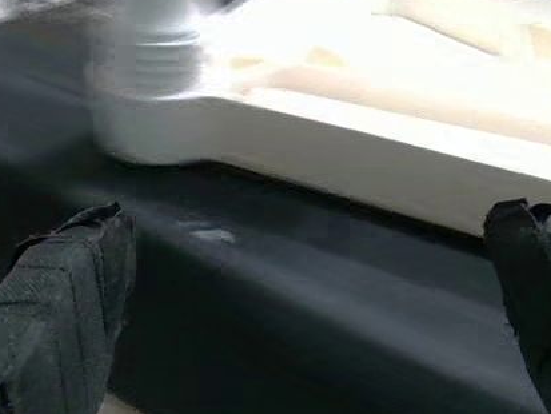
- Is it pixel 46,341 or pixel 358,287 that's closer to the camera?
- pixel 46,341
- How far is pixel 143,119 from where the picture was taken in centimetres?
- 21.6 cm
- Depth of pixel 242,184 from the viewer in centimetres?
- 22.2 cm
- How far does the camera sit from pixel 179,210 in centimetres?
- 20.7 cm
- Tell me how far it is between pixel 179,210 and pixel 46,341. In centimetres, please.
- 14.3 cm
